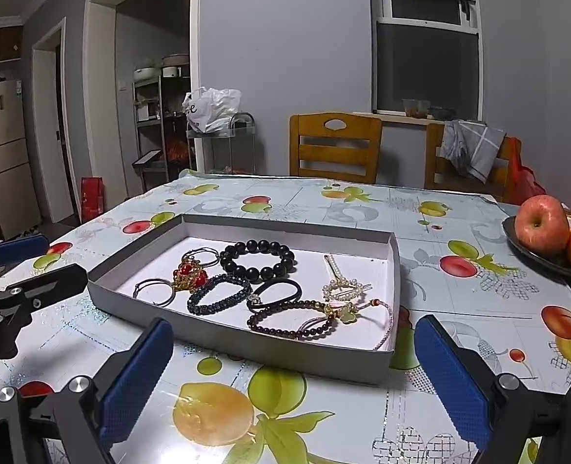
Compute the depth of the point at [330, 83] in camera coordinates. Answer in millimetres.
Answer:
1260
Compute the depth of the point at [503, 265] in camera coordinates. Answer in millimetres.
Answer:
324
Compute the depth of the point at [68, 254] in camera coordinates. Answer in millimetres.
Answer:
386
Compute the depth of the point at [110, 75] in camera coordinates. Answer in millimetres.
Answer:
1965
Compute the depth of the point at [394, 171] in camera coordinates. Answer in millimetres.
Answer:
1327
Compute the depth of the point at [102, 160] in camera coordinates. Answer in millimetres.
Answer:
2124
